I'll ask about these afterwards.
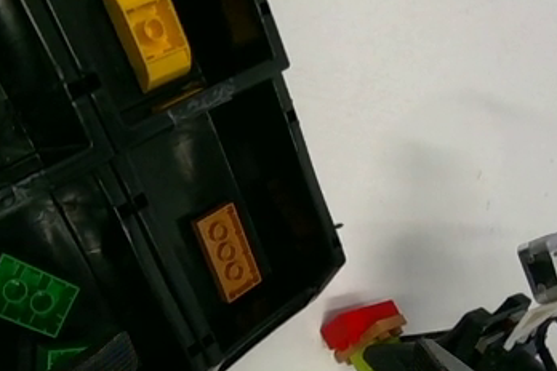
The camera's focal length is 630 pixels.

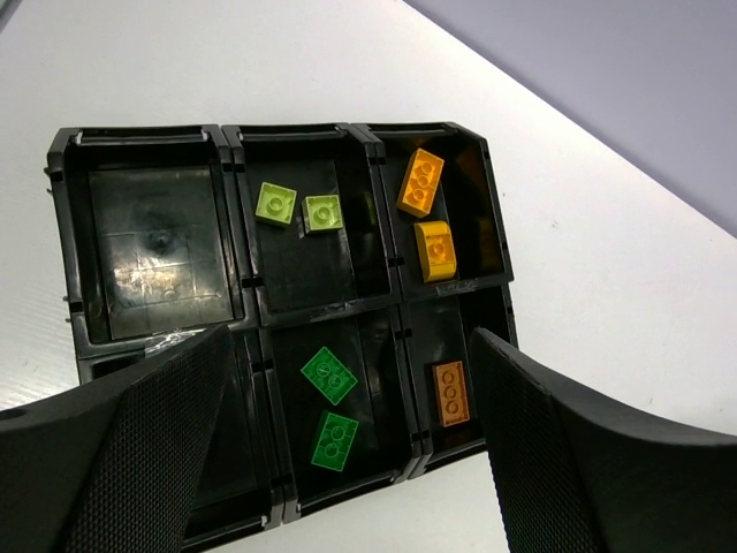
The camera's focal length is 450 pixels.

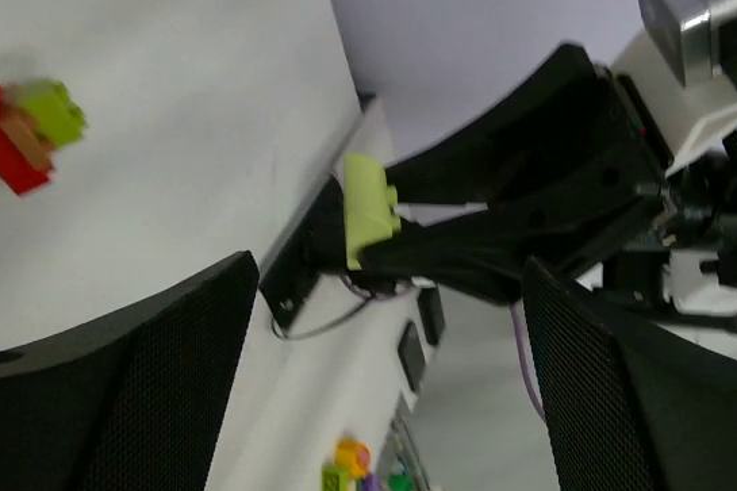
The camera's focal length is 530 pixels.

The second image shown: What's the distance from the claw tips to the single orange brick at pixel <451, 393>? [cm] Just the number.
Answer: 35.3
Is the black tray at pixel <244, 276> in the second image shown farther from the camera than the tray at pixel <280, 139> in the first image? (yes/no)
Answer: no
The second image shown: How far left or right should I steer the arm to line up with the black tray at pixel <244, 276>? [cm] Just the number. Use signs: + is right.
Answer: -8.7
